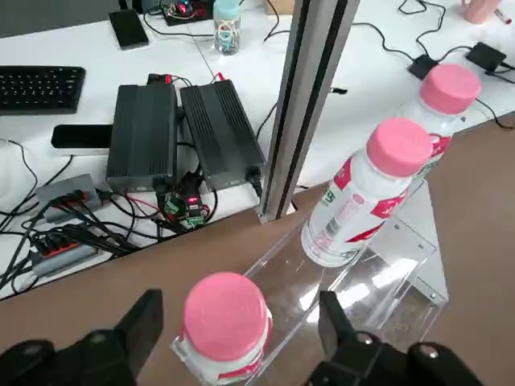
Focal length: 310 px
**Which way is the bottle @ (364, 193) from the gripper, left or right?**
right

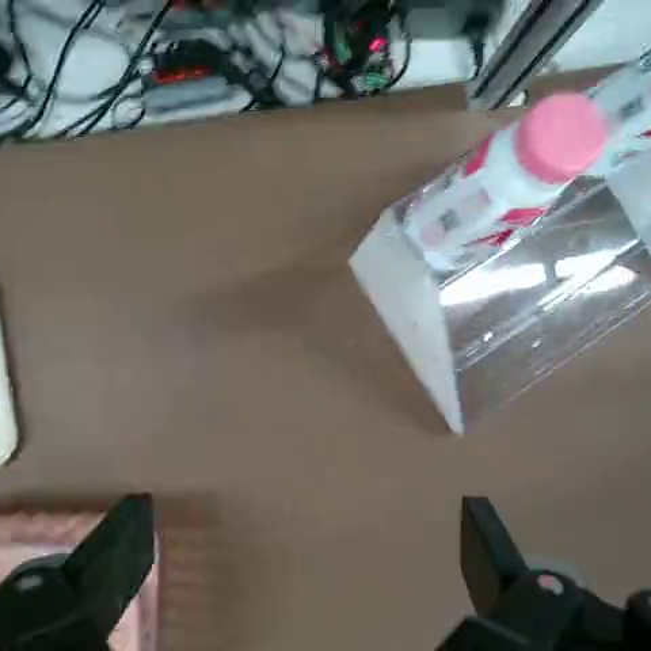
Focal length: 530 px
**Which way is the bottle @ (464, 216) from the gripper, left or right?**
right

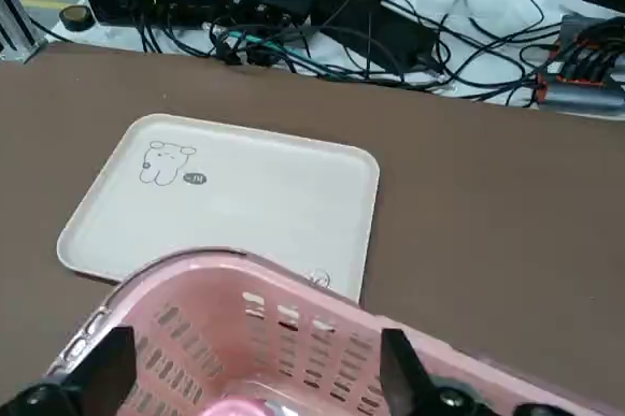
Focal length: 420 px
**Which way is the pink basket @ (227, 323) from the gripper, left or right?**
left

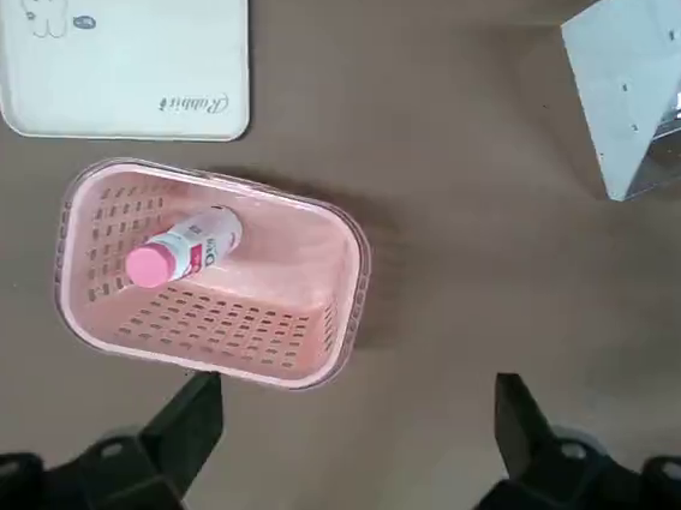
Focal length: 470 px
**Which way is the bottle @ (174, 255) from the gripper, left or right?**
left

